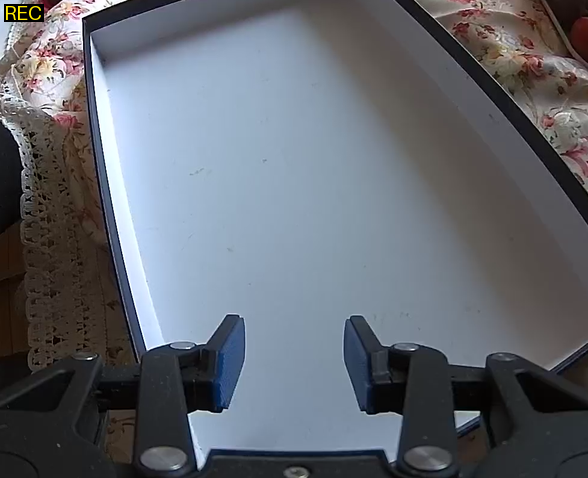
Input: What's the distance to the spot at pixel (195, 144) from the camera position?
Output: 0.255 m
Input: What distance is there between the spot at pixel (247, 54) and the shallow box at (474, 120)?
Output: 0.156 m
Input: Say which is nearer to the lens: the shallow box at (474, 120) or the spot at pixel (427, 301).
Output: The spot at pixel (427, 301)
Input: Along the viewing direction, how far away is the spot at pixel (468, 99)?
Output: 0.242 m
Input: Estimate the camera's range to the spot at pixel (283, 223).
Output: 0.228 m
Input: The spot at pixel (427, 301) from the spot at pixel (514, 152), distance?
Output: 0.097 m
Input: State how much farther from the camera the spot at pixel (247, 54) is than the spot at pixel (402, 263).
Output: 0.076 m
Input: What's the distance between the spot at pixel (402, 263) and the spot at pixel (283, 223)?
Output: 0.063 m
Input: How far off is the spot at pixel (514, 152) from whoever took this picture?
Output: 0.221 m
